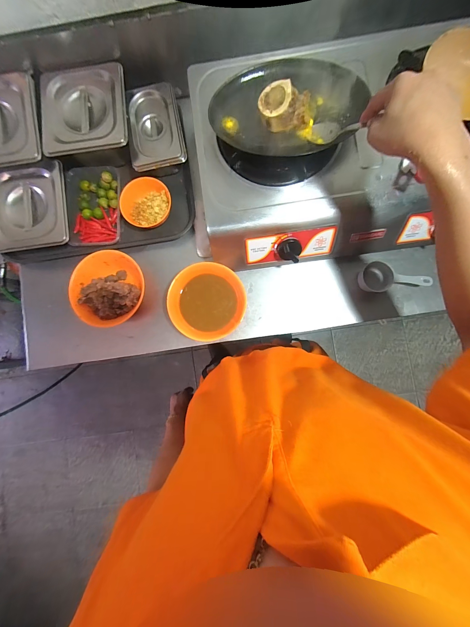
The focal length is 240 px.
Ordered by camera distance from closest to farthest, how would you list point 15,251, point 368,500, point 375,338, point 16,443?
1. point 368,500
2. point 15,251
3. point 375,338
4. point 16,443

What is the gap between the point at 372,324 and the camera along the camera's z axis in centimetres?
135.2

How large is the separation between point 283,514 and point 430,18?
873 millimetres

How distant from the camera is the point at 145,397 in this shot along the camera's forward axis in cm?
149.6

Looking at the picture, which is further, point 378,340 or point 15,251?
point 378,340

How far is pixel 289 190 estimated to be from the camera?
436 mm

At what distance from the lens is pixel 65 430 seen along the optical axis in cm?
151.6

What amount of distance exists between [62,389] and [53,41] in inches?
60.74

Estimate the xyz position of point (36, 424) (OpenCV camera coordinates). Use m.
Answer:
(-1.245, 0.697, 1.522)

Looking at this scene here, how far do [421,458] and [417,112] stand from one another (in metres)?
0.336

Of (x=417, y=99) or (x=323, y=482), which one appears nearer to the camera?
(x=323, y=482)

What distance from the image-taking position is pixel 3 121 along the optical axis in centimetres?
49.5

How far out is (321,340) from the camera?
4.516 feet

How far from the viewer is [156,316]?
565 mm

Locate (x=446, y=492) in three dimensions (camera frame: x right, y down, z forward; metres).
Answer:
(0.138, 0.117, 0.159)

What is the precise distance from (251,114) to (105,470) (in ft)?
6.080

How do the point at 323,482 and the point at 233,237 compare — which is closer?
the point at 323,482

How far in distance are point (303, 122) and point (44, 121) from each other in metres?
0.501

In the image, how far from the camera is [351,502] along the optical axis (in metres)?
0.161

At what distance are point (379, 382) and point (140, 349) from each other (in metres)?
1.373

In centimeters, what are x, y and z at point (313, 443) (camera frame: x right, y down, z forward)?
(6.7, 11.1, 20.6)

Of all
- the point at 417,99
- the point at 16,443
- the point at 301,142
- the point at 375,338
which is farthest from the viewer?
the point at 16,443

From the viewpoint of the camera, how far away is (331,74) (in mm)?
375
